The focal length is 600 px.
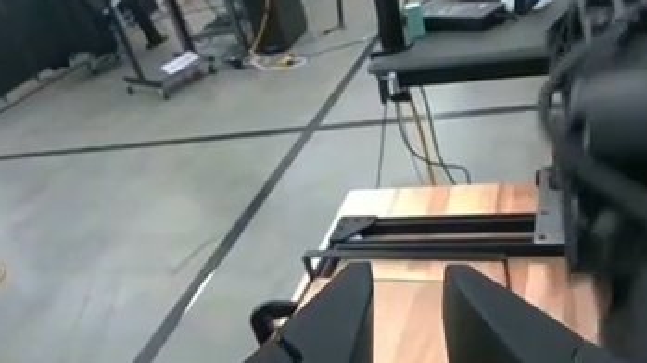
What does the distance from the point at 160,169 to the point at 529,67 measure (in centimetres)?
272.2

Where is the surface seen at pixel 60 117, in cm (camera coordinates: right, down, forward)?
(-203.7, -49.7, 475.3)

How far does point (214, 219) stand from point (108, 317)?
644 millimetres

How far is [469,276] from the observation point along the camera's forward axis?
0.321ft

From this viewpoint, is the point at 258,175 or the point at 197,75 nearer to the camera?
the point at 258,175

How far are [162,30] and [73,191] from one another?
229.3cm

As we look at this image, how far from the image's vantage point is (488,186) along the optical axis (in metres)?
0.930

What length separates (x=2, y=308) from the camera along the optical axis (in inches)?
103.26

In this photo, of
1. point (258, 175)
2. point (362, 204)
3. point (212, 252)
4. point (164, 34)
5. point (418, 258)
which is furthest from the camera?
point (164, 34)

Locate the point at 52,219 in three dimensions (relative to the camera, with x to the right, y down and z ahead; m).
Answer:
(-1.433, 0.202, 3.251)

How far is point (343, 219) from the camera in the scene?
3.069 ft

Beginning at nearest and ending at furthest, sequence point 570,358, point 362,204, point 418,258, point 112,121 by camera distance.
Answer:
point 570,358, point 418,258, point 362,204, point 112,121

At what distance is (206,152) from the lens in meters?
3.449

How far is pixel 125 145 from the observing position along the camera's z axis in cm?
388.0

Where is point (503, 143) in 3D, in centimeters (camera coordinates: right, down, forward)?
(81.9, -17.3, 269.2)

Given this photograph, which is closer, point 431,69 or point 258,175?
point 431,69

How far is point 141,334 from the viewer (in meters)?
2.199

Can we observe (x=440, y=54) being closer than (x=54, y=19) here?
Yes

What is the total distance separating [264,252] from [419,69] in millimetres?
1476

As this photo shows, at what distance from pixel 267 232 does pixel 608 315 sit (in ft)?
7.740

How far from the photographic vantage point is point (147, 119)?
4.173 m

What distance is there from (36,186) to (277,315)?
11.044ft

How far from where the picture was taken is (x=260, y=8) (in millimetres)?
4565
